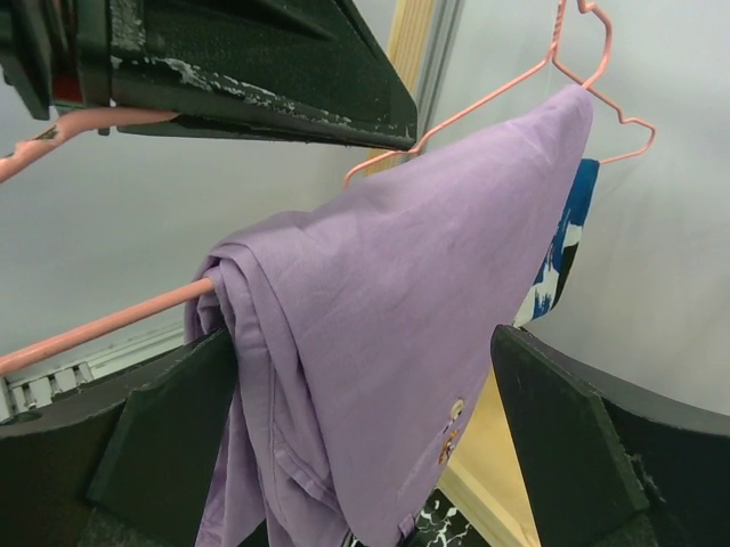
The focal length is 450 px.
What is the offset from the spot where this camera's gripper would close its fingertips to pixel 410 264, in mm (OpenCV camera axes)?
(17, -24, 16)

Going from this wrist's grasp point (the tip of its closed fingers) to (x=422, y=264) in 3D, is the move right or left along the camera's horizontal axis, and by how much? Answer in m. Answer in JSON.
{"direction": "right", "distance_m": 0.022}

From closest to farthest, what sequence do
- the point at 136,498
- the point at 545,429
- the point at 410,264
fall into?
the point at 136,498
the point at 545,429
the point at 410,264

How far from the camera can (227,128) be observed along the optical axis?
0.366 feet

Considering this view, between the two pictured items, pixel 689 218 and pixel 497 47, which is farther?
pixel 497 47

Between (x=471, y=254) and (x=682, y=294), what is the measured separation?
22.10 inches

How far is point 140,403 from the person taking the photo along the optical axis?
87mm

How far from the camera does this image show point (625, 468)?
72 mm

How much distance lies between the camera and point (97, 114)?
0.090 m

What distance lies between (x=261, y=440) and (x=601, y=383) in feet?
0.337

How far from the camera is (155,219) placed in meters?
0.621

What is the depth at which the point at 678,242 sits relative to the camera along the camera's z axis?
0.590 meters

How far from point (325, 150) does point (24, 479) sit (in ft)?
2.378

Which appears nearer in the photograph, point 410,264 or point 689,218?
point 410,264

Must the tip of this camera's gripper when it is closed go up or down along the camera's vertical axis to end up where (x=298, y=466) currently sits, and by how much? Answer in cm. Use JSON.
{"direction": "down", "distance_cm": 4.5}

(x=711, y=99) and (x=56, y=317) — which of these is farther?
(x=56, y=317)

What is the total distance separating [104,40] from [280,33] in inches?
1.62

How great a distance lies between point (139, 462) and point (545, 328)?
800mm

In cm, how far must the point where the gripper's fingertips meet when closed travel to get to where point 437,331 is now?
5.2

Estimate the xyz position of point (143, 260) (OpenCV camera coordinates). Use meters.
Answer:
(-0.329, -0.026, 0.645)

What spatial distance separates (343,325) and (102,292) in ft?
2.012

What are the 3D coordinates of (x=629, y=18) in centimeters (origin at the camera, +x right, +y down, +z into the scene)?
(32.7, -32.7, 55.6)

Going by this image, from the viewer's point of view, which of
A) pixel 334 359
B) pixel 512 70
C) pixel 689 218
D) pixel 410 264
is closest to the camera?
pixel 334 359

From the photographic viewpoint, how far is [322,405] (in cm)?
14.6

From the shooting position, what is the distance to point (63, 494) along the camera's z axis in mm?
65

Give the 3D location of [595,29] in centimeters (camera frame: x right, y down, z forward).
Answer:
(30.1, -33.1, 58.6)

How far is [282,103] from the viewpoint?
0.339 feet
